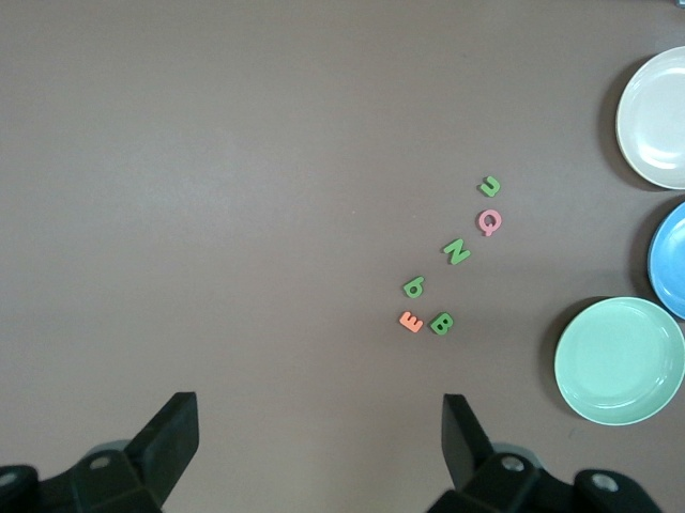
### How far is point (302,81) from me, looking through this camera? I need it in inches. A rough figure will do. Answer in JSON.
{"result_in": 23}

### Quick check: how far is point (304,335) from point (217,40)? I need it in inches. A rough figure will do. Answer in JSON.
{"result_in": 18}

### Could you work out the distance between point (326,329) and point (536,413)? I need it in inches. A rough figure will do. Answer in JSON.
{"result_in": 14}

### Need depth of point (217,40) from the camera. I need it in inches. A rough figure will do. Answer in JSON.
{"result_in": 23}

